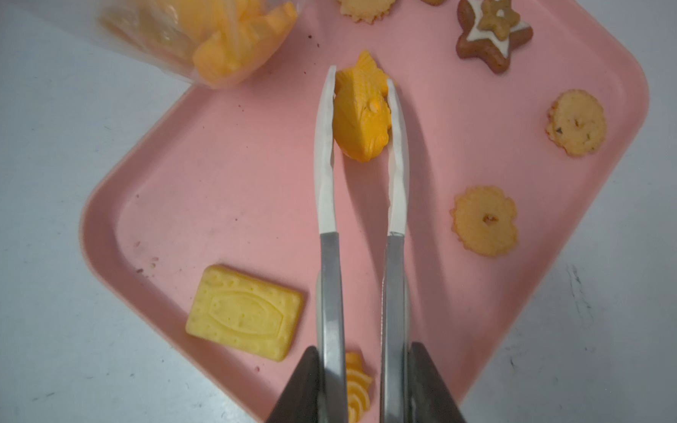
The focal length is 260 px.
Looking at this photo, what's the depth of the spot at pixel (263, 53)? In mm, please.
125 mm
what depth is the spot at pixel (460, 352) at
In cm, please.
14.9 cm
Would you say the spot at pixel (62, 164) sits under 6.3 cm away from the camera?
no
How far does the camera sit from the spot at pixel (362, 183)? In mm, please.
160 mm
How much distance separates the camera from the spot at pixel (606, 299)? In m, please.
0.162 m
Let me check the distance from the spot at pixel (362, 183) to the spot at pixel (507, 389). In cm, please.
14.6 cm
